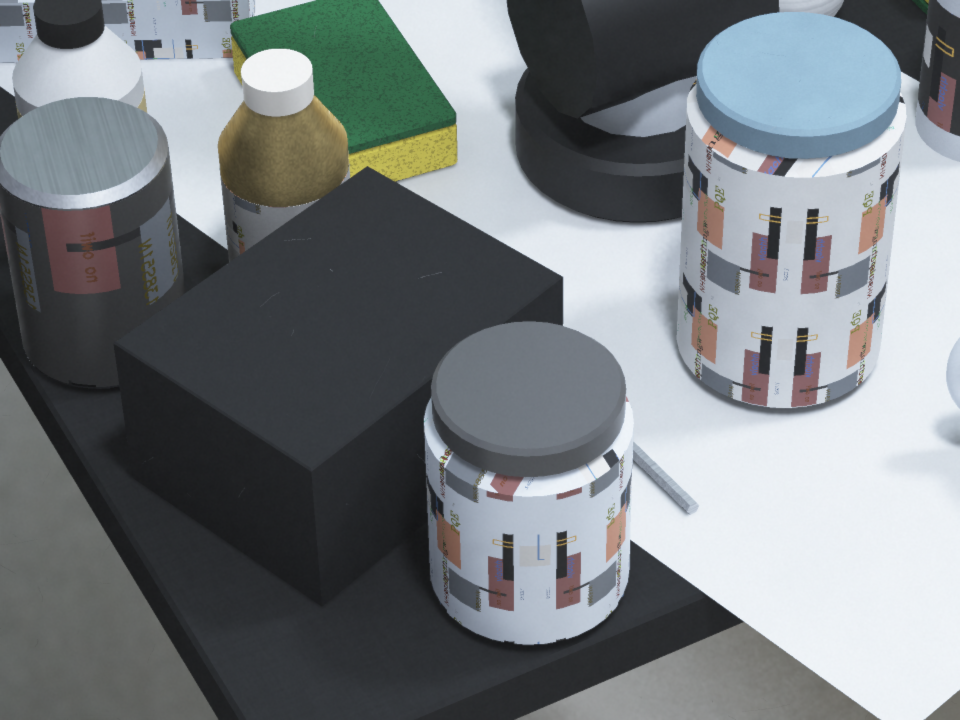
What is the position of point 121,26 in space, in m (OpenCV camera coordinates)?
(-0.177, -0.165, 1.385)

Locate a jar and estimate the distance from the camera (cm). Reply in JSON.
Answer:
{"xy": [789, 208], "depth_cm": 112.7}

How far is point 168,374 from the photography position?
3.664 ft

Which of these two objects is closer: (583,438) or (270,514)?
(583,438)

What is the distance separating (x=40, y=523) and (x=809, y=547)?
1151 millimetres

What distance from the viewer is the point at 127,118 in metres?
1.19

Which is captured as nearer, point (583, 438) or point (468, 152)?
point (583, 438)

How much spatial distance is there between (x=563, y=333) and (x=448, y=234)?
0.363 feet

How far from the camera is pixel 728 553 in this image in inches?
45.22

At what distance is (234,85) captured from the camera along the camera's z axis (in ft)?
4.54

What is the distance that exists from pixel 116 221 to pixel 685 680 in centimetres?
100.0

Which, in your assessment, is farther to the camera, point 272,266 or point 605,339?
point 605,339

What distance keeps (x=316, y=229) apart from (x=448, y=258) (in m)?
0.06

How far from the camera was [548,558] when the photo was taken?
1.07 meters

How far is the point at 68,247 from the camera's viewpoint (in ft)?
3.82

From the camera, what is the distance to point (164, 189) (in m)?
1.18

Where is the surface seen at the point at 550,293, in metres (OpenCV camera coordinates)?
(0.029, -0.027, 1.155)

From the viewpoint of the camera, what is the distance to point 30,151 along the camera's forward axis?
1173 mm
